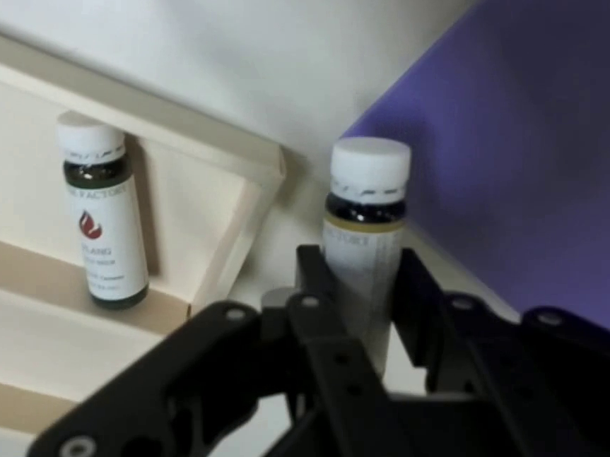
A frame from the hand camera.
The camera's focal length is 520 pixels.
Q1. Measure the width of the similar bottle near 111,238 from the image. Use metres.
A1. Approximately 0.023 metres.

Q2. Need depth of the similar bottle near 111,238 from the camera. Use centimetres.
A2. Somewhere near 19.0 centimetres.

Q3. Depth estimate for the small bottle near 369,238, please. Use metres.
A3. It's roughly 0.150 metres from the lens.

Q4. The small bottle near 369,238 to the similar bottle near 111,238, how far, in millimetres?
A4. Straight line: 95 millimetres.

